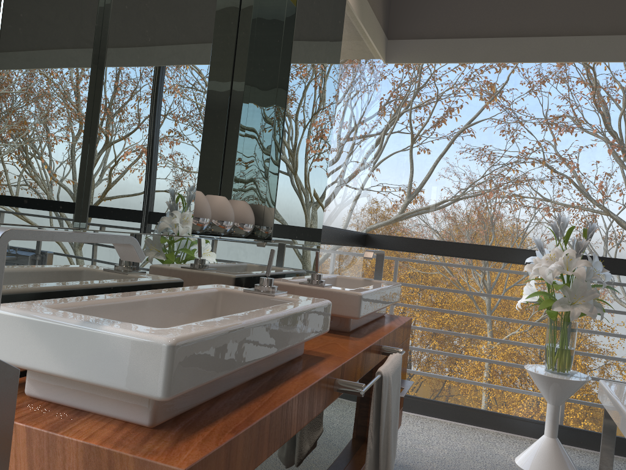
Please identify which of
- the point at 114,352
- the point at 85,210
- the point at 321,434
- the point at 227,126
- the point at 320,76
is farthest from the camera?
the point at 320,76

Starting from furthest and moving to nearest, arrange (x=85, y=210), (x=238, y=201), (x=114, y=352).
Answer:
1. (x=238, y=201)
2. (x=85, y=210)
3. (x=114, y=352)

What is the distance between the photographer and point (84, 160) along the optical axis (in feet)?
3.62

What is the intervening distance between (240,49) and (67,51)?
3.64 feet

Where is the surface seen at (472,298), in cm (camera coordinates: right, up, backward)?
(991, -427, -3372)

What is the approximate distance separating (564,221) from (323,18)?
153cm

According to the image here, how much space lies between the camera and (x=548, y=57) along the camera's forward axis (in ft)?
10.4

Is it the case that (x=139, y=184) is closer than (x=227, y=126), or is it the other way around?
(x=139, y=184)

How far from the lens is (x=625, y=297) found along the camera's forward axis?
50.5 ft

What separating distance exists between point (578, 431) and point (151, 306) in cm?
282

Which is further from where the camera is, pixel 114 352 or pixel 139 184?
pixel 139 184

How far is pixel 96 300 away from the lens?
3.34ft

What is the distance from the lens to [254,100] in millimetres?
2042

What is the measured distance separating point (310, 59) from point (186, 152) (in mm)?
965

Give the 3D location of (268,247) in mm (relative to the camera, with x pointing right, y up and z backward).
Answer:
(-165, -67, -2012)

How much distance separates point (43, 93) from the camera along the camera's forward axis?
99 cm

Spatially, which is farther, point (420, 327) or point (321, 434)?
point (420, 327)

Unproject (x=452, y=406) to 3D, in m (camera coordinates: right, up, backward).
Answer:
(0.84, -1.07, -3.29)

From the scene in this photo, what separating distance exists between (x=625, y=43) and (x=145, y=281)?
2.99m

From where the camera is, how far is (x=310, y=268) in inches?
97.8

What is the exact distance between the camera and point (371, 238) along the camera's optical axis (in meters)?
3.50

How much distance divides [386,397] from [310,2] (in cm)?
151

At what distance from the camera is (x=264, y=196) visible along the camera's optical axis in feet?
6.59
